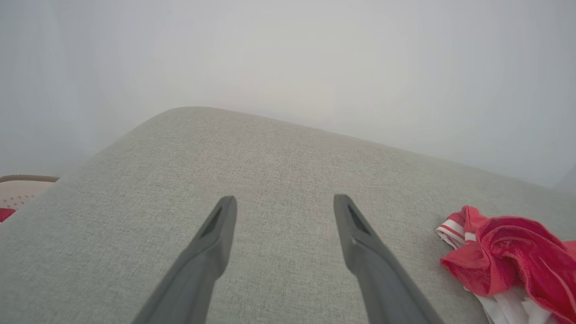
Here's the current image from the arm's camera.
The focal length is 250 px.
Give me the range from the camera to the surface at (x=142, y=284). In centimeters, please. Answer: 18.6
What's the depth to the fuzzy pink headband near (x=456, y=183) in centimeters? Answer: not visible
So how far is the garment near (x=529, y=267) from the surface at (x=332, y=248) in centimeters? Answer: 15.0
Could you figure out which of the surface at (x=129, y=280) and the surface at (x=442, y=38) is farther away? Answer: surface at (x=442, y=38)
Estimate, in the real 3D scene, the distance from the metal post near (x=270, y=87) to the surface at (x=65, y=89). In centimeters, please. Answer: not in this picture
